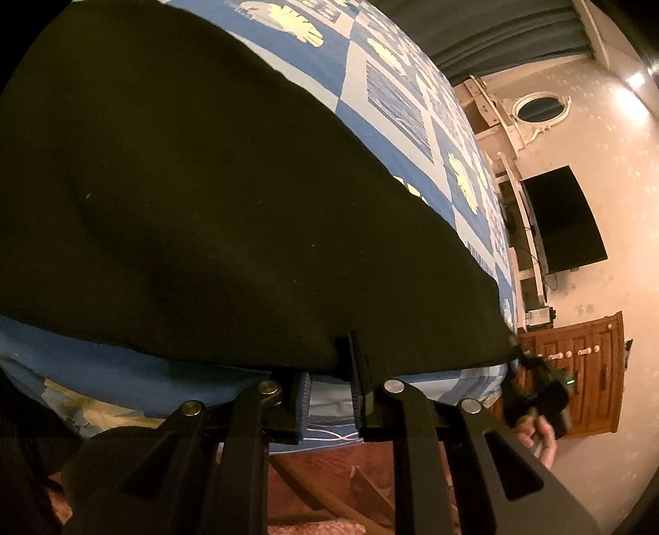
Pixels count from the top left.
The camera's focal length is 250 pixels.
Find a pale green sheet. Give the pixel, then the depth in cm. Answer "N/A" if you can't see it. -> N/A
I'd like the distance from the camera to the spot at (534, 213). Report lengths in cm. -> 133.6
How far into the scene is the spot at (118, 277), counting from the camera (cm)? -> 7.1
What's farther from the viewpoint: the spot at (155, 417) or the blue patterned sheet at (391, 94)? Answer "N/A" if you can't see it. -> blue patterned sheet at (391, 94)
